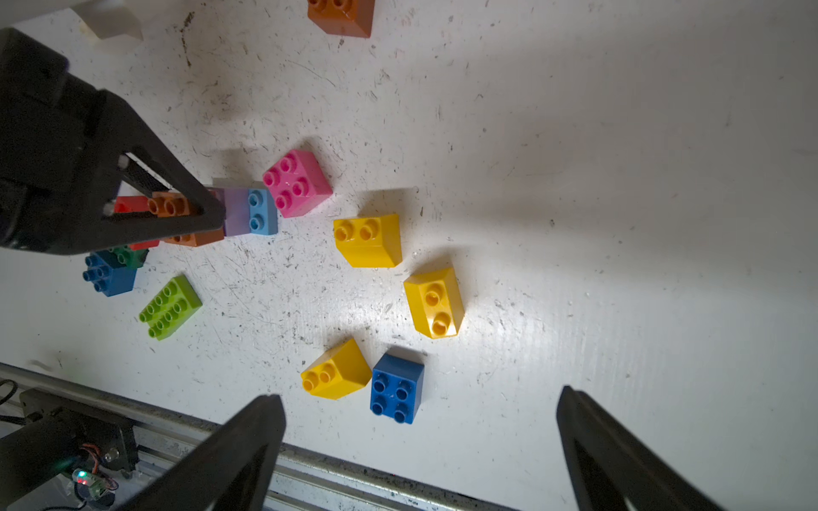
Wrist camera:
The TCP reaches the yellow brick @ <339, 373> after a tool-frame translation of 5.1 cm to the left, 6.6 cm down and 7.3 cm forward.
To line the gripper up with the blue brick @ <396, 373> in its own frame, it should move 1.3 cm to the left and 6.6 cm down.
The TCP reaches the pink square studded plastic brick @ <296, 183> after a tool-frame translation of 7.7 cm to the left, 4.2 cm up and 11.8 cm forward.
